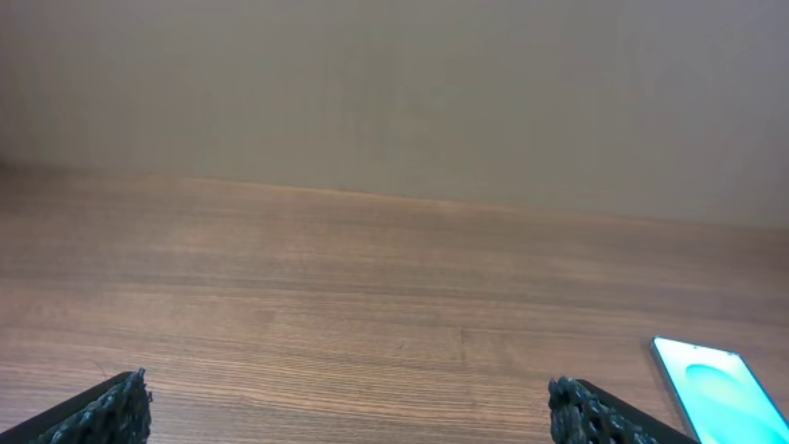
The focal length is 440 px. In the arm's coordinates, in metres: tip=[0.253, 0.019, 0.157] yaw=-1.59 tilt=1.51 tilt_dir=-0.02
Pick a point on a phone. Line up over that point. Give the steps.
Phone: at (737, 423)
Going straight down, the gripper lands: below the picture
Error right in the picture ≈ 0.282 m
Error up in the picture ≈ 0.139 m
Picture right, in the arm's axes = (cos(yaw), sin(yaw)) = (cos(-1.59), sin(-1.59)) = (-0.019, -1.000)
Picture up, in the arm's axes = (-sin(yaw), cos(yaw)) = (1.000, -0.019)
Move = error right * picture right + error up * picture up = 0.282 * (-0.019, -1.000) + 0.139 * (1.000, -0.019) = (0.134, -0.285) m
New position = tip + move = (0.253, 0.019) + (0.134, -0.285) = (0.387, -0.266) m
Length of the move = sqrt(0.134^2 + (-0.285)^2) = 0.315 m
Lined up already (within 0.02 m)? 0.315 >= 0.02, so no
